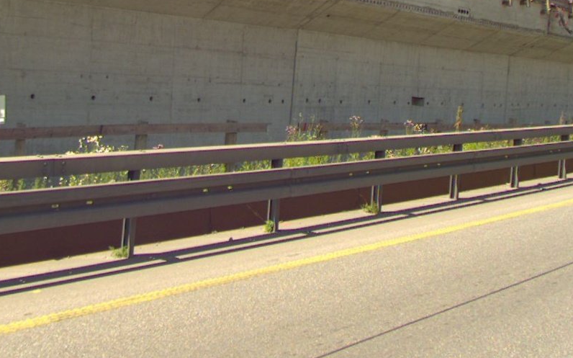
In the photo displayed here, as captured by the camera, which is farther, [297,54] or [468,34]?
[468,34]

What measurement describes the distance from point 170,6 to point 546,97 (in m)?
16.4

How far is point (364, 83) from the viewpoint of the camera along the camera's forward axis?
16.7 m

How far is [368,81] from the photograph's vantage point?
16891 mm

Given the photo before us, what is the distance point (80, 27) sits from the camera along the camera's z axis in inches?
422

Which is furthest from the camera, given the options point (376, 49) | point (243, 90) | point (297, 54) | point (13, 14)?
point (376, 49)

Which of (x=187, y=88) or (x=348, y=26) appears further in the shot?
(x=348, y=26)

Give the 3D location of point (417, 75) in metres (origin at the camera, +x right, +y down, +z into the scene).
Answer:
(3.19, -2.50, 18.44)

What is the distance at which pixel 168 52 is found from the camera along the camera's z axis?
12162 mm

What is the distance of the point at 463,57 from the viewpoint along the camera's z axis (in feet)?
66.1

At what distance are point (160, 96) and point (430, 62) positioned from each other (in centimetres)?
900

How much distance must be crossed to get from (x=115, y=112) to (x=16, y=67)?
195cm

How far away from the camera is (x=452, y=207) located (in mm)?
10086

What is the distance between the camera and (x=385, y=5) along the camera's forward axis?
15303mm

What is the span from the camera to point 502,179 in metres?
13.9

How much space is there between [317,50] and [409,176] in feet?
21.2

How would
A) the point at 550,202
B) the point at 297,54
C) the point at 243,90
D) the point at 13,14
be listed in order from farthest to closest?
the point at 297,54, the point at 243,90, the point at 550,202, the point at 13,14

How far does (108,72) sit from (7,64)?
5.91ft

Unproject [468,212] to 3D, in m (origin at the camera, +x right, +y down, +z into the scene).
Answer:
(2.26, 0.37, 9.70)

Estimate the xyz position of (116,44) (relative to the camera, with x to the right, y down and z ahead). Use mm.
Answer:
(-2774, -2103, 11313)

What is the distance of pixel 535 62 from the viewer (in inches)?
937

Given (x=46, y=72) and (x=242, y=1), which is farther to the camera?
(x=242, y=1)

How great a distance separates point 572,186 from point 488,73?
9.36 meters
